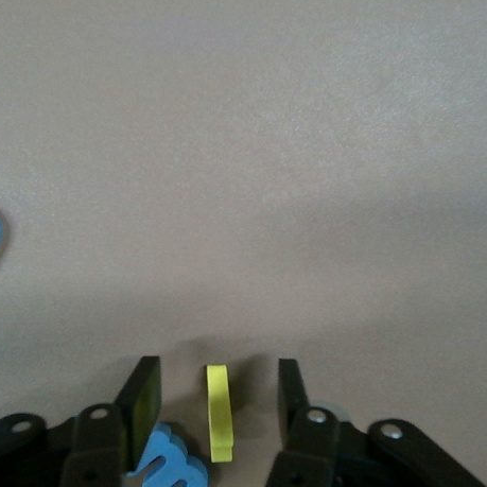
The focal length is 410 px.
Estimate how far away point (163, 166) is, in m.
0.173
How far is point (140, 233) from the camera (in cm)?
17.3
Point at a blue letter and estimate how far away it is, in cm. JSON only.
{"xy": [167, 465], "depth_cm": 17.0}
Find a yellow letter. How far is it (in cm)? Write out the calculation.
Pixel: (218, 413)
Edges: (217, 365), (222, 461)
Apparent size = sqrt((222 - 217)^2 + (461 - 365)^2) = 96 px
Actual size: about 3.7 cm
Distance from the camera = focal length * actual size / apparent size = 410 * 3.7 / 96 = 15.8 cm
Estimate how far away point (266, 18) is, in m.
0.175
